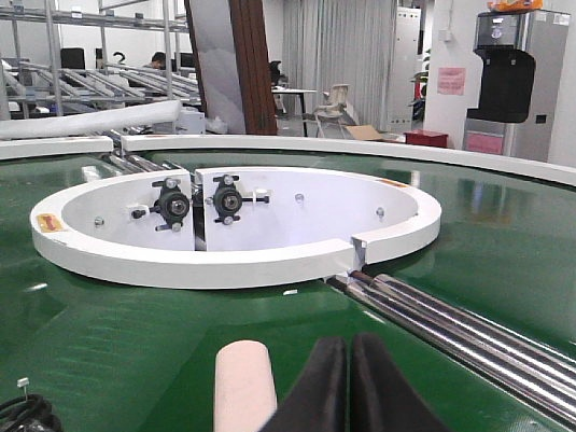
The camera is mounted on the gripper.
My fingers reach the broom seen at <244, 404> once I move 0.060 m left, 0.142 m down and 0.169 m forward.
